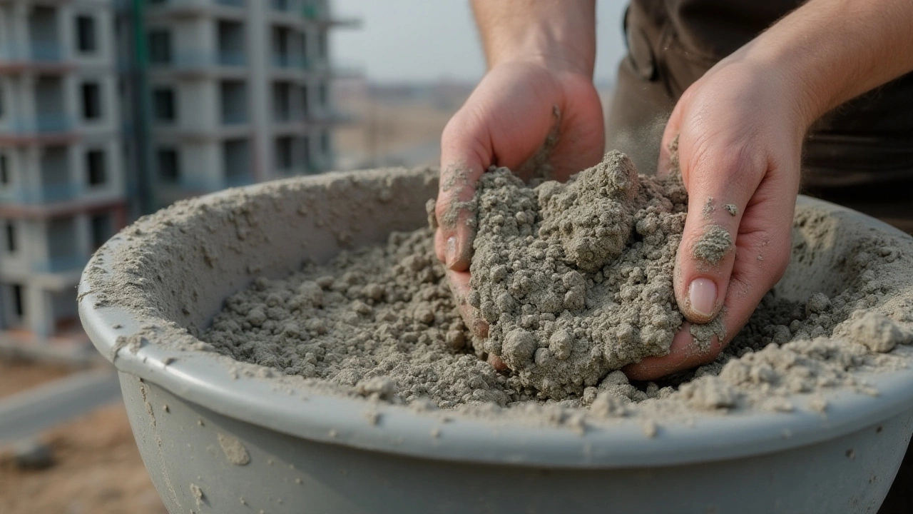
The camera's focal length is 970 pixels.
Estimate how far from the lens the clump of sand at [576, 273] is.
51.2 cm
What's the depth to the surface at [469, 387]?
48.8 cm
Pick the farther one: the surface at [552, 83] or the surface at [774, 121].
the surface at [552, 83]
Work out how far the surface at [820, 23] is from the camera's viewpoint.
54.6 cm
I'd like to know the distance between the surface at [820, 23] and the clump of sand at [576, 273].
20.2 cm
